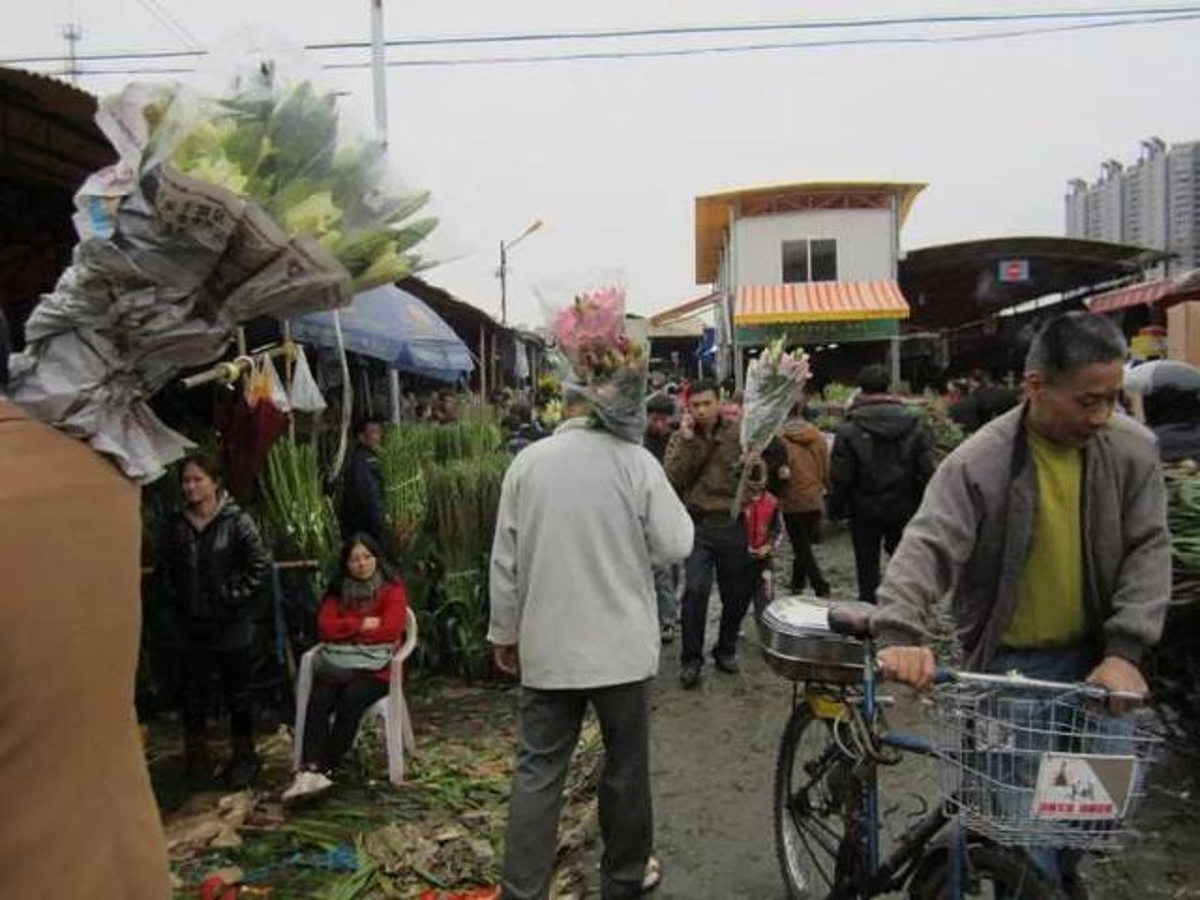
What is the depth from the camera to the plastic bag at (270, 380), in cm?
540.2
